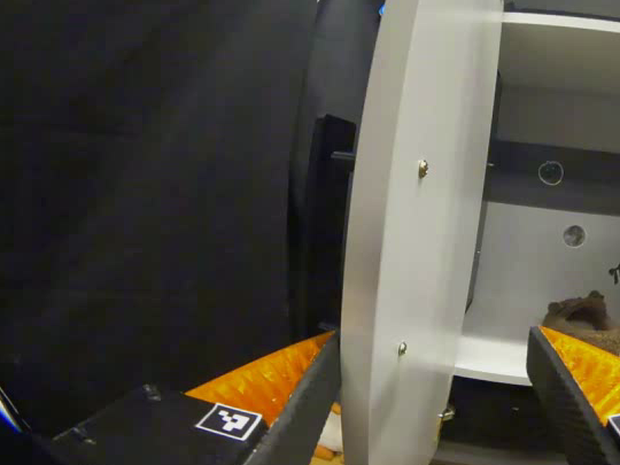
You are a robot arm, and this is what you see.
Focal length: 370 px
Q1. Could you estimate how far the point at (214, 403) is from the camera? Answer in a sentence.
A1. Seen from the camera, the point at (214, 403) lies at a depth of 3.9in.

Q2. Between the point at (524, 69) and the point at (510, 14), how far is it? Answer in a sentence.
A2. In the real scene, the point at (510, 14) and the point at (524, 69) are separated by 6.4in, point to point.

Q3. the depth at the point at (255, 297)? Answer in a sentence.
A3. The distance from the camera to the point at (255, 297) is 34.9in.

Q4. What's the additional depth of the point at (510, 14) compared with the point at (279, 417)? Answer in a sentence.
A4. The front-to-back separation from the point at (279, 417) back to the point at (510, 14) is 7.4in.

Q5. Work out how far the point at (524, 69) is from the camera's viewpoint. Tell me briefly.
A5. The scene depth at the point at (524, 69) is 16.3in.

